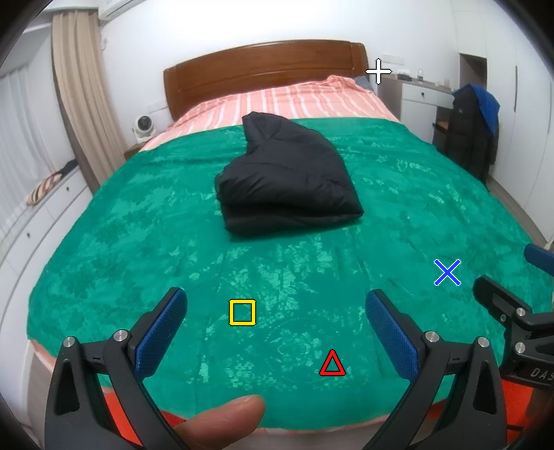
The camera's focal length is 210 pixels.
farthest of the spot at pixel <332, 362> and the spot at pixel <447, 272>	The spot at pixel <447, 272>
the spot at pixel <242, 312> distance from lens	29.3 cm
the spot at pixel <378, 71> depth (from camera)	148.6 cm
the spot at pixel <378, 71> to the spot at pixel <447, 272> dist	218.2 cm
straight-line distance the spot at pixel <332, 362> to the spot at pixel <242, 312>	14.6 cm
